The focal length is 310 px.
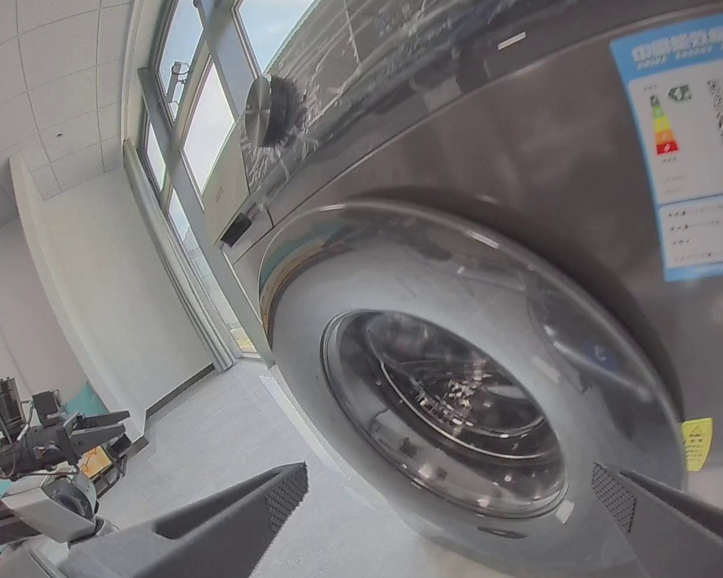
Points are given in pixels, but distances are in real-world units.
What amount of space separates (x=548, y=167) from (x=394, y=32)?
0.105 m

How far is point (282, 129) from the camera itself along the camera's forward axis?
0.229 metres

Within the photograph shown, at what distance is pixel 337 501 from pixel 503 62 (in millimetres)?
1056

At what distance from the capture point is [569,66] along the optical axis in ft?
0.301

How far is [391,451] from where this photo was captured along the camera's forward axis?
416 millimetres

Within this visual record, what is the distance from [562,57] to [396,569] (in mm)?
854

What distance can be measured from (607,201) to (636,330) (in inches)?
2.76

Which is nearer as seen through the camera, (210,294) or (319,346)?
(319,346)

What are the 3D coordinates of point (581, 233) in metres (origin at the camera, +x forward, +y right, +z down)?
(0.119, 0.101, -0.029)

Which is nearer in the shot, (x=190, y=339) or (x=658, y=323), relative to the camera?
(x=658, y=323)

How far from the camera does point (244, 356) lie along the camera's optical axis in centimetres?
345.6

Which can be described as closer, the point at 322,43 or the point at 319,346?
the point at 322,43

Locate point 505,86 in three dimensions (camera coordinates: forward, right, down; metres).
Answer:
(0.115, 0.059, -0.094)

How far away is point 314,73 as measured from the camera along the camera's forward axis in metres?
0.188

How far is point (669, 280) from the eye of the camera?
94 mm

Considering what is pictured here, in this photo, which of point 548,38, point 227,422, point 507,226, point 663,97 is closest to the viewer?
point 663,97

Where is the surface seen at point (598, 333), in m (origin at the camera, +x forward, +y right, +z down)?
(0.128, 0.122, 0.022)

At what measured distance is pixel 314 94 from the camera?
7.59 inches

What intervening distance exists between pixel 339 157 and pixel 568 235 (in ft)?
0.504

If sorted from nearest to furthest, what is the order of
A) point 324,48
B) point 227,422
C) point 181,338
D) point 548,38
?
1. point 548,38
2. point 324,48
3. point 227,422
4. point 181,338

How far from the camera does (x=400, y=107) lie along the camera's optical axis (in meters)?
0.156

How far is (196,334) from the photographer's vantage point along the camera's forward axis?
11.336ft

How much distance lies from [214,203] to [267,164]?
0.616 ft
